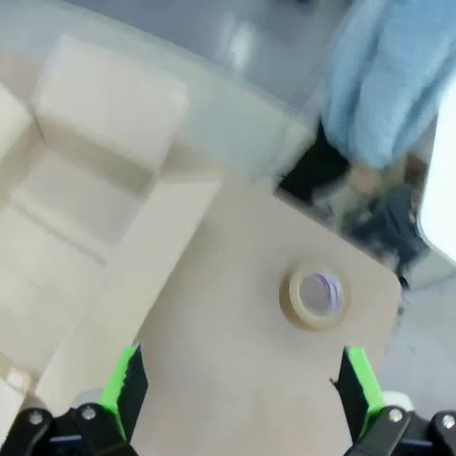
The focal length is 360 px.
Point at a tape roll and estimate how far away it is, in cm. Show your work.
Pixel: (313, 295)
Edges: (280, 296), (349, 296)
Size in pixels = 349 − 280 = 69 px
Physical size ≈ 11.6 cm
Distance from the camera = focal length × physical size / size in pixels = 360 × 11.6 / 69 = 60.5 cm
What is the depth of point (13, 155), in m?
0.52
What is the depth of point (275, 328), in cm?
58.6
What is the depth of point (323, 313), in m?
0.57
